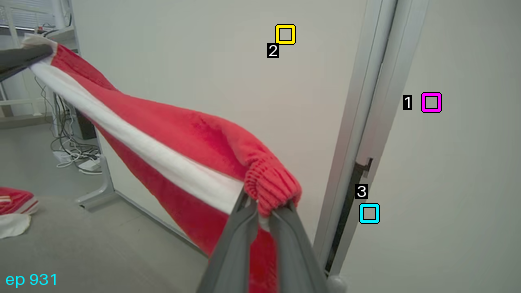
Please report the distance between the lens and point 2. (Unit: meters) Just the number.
0.329
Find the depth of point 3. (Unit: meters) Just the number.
0.301
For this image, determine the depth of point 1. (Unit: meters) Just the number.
0.262
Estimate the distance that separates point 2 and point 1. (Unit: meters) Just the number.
0.232
